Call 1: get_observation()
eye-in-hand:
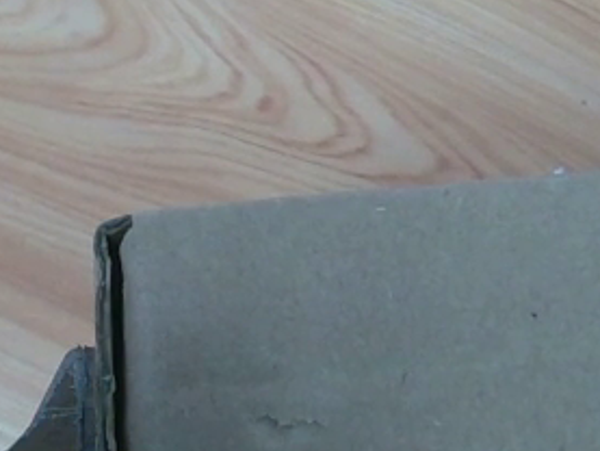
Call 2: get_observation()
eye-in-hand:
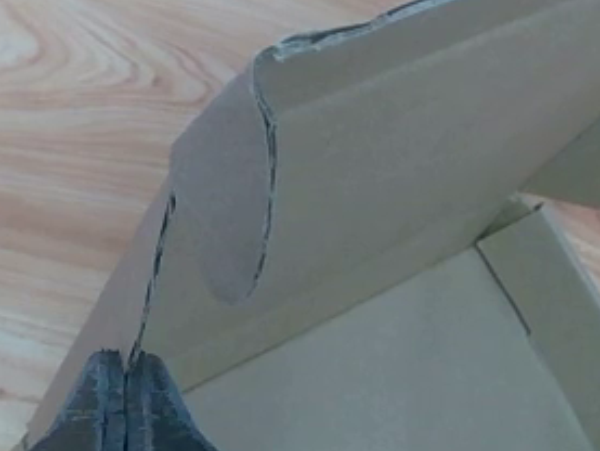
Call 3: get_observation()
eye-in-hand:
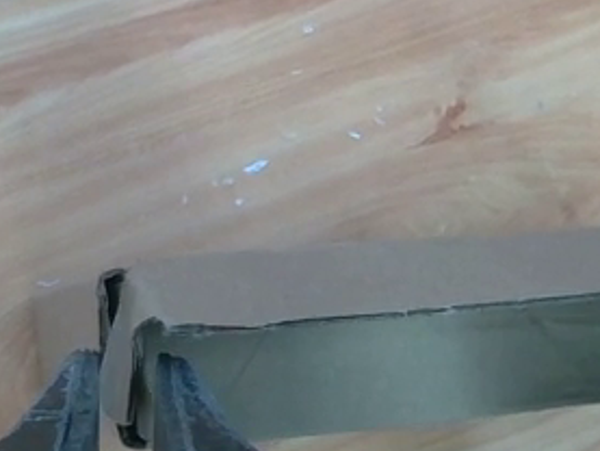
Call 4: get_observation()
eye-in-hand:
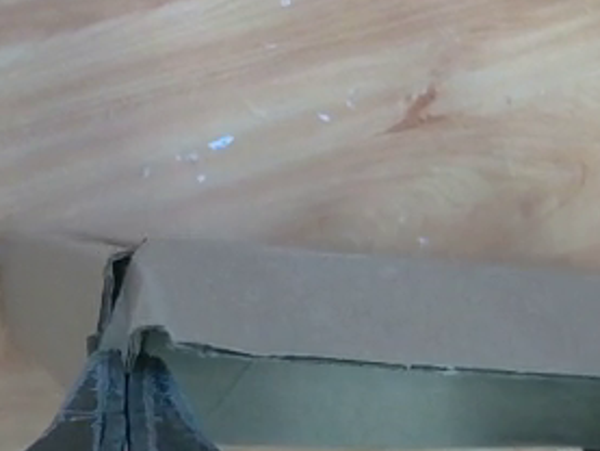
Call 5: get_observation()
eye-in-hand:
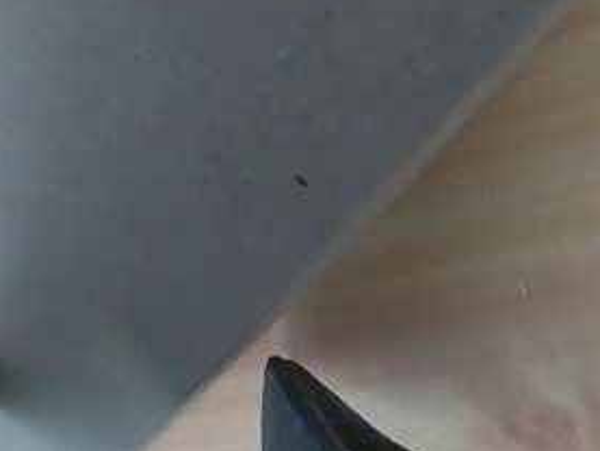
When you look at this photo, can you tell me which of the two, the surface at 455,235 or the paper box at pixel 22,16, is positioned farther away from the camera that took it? the surface at 455,235
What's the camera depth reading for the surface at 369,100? 98 millimeters
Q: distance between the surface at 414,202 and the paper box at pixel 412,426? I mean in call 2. 108 millimeters
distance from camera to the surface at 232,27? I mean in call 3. 322 millimeters
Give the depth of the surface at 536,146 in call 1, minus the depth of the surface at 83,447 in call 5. 100 millimeters
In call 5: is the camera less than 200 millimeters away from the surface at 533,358 yes
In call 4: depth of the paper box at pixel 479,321 188 millimeters
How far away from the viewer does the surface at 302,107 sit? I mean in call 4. 316 millimeters
